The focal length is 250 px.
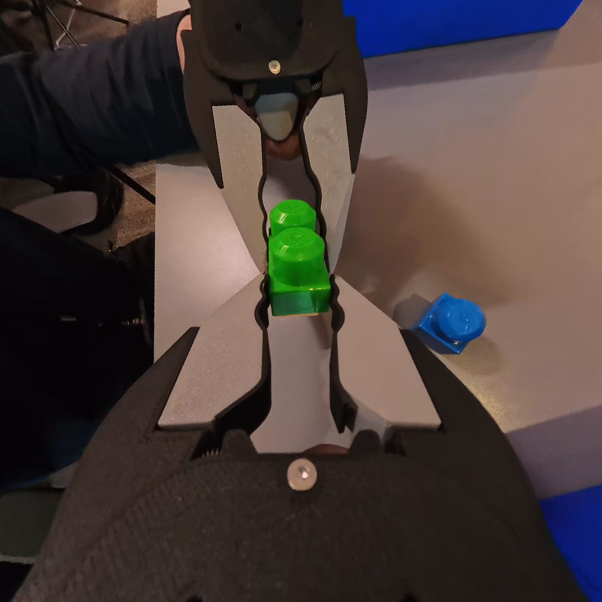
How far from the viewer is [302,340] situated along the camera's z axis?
0.759 ft

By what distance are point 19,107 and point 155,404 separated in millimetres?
393

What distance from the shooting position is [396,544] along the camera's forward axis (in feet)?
0.14

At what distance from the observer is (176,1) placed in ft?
1.15

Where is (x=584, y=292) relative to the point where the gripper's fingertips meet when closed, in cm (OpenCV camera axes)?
(21.6, 0.8, 4.0)

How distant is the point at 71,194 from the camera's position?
49.2 centimetres

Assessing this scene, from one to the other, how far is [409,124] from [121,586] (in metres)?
0.33

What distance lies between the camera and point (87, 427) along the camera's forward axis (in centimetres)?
35.4

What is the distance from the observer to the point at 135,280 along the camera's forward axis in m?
0.47

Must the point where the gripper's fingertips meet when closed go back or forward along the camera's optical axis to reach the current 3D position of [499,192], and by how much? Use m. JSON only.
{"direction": "forward", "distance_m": 0.066}

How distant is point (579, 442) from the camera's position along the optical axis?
0.579 feet

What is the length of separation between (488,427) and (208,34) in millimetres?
195

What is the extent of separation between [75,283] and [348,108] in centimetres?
40.2

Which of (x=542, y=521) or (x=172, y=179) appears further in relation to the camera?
(x=172, y=179)

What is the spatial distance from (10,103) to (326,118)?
348mm

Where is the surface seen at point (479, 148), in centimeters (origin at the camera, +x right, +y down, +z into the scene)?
(16.1, -13.8, 22.9)

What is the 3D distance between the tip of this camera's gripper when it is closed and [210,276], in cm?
14.7

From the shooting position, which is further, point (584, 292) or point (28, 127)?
point (28, 127)

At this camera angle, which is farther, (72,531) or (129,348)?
(129,348)

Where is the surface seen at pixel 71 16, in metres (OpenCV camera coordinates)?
(-1.507, -1.874, 1.661)

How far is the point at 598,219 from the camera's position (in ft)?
0.65

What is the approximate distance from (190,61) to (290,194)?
141 millimetres

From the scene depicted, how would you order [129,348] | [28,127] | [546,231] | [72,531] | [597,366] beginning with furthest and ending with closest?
[129,348]
[28,127]
[546,231]
[597,366]
[72,531]

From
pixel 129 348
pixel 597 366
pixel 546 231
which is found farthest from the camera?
pixel 129 348

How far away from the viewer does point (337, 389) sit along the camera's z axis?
73 millimetres

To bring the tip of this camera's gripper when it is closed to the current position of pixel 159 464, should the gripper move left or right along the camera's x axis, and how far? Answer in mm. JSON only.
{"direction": "left", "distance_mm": 30}

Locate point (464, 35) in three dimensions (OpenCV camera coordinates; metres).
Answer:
(0.155, -0.252, 0.239)
